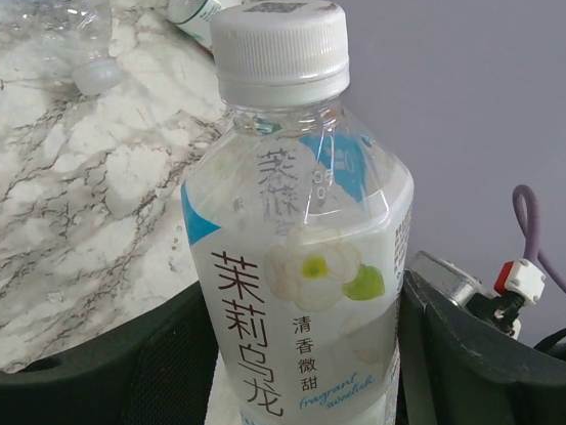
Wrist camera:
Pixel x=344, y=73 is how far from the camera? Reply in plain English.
The distance between the lens and pixel x=344, y=73 is 10.3 cm.

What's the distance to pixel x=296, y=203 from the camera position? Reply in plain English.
The estimated depth of pixel x=296, y=203 from the camera is 9.9 cm.

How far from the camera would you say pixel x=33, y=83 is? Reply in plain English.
Along the camera's viewing axis, pixel x=33, y=83 is 33.2 cm out.

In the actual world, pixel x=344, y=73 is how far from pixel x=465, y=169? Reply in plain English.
A string stretched from pixel x=344, y=73 to pixel x=465, y=169 would measure 62.6 cm.

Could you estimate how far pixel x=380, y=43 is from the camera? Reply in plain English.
Pixel x=380, y=43 is at a depth of 66.4 cm.

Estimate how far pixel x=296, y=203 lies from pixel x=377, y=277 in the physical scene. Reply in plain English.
As the crow flies, pixel x=377, y=277 to pixel x=296, y=203 is 2.8 cm.

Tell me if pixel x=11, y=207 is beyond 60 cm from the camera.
No

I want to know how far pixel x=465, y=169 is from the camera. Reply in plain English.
Pixel x=465, y=169 has a depth from the camera of 66.7 cm.

